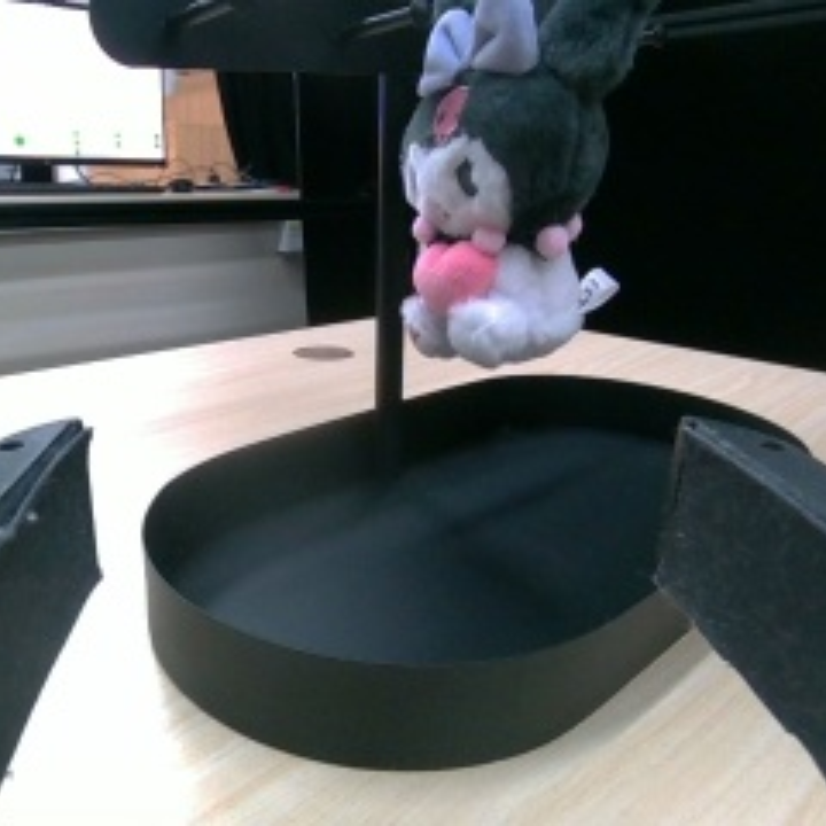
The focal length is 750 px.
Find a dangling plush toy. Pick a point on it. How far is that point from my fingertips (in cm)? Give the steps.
Where the fingertips would meet: at (366, 463), depth ≈ 11.4 cm
Dangling plush toy: at (528, 60), depth ≈ 22.4 cm
Ahead = object depth - fingertip depth = 22.4 - 11.4 = 11.0 cm
Right of the fingertips ≈ 5.8 cm
Down from the fingertips ≈ -11.4 cm
Total distance = sqrt(ahead^2 + right^2 + down^2) = sqrt(11.0^2 + 5.8^2 + (-11.4)^2) = 16.9 cm
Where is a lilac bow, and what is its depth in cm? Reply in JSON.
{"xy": [486, 43], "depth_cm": 22.6}
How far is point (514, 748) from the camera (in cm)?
18.3
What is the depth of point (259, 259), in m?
1.763
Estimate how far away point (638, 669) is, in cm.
21.1
